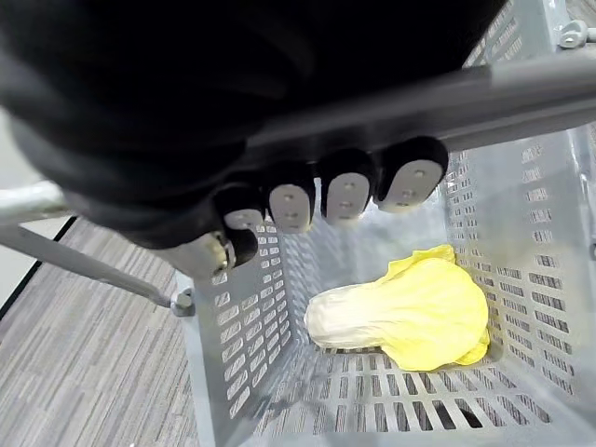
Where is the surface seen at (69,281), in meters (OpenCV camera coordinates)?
(-1.150, 0.245, 1.459)

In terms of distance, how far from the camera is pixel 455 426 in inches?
8.06

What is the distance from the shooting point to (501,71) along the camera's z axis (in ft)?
0.208

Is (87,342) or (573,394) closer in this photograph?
(573,394)

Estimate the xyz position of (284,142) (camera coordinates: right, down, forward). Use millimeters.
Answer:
(-2, -24, 74)

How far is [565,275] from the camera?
0.153m

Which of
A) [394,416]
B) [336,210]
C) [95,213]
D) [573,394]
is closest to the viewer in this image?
[95,213]

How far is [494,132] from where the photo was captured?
0.258 ft

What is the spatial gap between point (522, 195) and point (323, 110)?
0.678 feet

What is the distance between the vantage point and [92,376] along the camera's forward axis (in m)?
1.035

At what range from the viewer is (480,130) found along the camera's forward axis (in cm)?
7.6

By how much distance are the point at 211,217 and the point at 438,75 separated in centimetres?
6.4

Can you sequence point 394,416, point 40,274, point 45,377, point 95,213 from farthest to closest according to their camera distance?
point 40,274 → point 45,377 → point 394,416 → point 95,213

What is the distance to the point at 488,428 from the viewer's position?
19.5 centimetres

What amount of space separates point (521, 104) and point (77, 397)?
1.382m

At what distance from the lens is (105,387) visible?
98.4 centimetres

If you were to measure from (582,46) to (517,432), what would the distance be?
234 millimetres

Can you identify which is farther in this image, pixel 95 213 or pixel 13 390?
pixel 13 390

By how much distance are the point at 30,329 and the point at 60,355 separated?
1.066ft

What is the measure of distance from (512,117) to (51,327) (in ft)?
5.667

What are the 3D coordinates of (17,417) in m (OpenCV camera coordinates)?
(-1.029, 0.691, 1.024)

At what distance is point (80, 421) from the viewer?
0.930m

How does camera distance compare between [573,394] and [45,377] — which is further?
[45,377]
